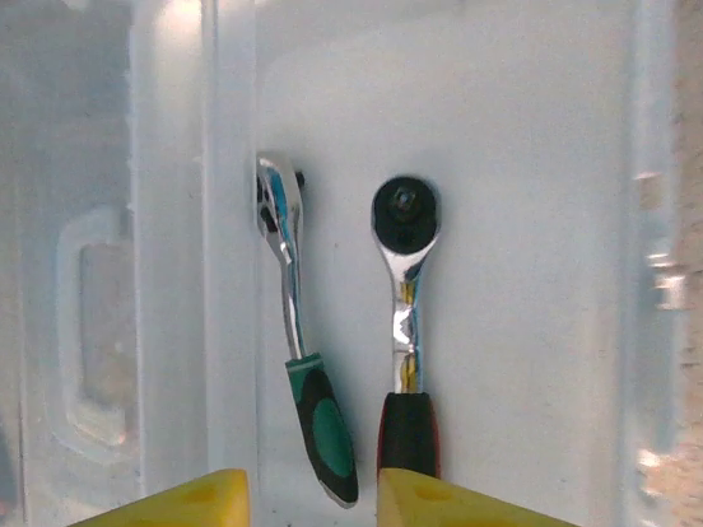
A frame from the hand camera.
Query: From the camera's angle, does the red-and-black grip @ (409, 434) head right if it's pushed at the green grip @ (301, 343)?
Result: no
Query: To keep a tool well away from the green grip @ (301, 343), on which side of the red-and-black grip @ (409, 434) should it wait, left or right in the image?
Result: right
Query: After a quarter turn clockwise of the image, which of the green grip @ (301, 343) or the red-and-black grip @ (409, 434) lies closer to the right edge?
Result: the green grip
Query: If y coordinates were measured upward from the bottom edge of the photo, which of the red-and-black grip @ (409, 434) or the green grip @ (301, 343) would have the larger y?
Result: the green grip
